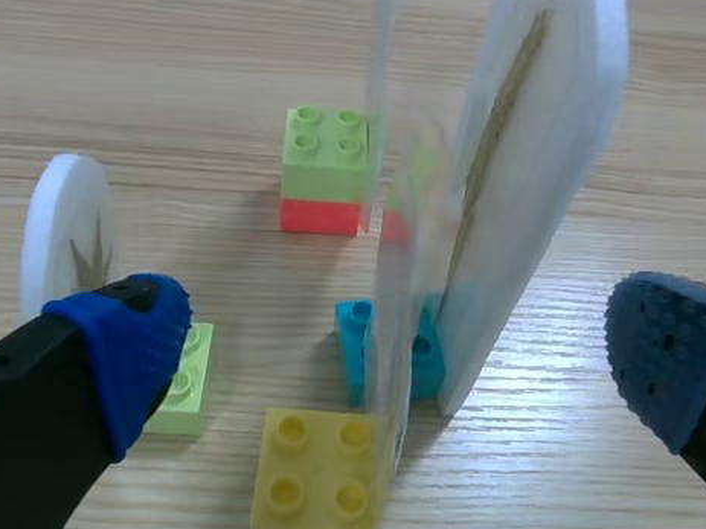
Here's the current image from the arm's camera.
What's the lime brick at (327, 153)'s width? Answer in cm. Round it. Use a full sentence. The lime brick at (327, 153) is approximately 3 cm in width.
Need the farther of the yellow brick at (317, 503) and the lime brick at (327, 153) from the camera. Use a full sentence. Of the yellow brick at (317, 503) and the lime brick at (327, 153), the more remote from the camera is the lime brick.
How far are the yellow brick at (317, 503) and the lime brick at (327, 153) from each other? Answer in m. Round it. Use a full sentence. From the yellow brick at (317, 503) to the lime brick at (327, 153) it is 0.12 m.
